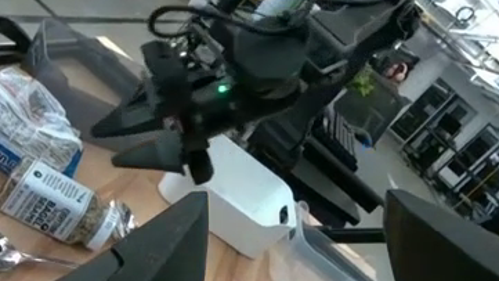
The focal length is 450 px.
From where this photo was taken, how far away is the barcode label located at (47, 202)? around 40.9 centimeters
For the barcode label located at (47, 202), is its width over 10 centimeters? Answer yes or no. no
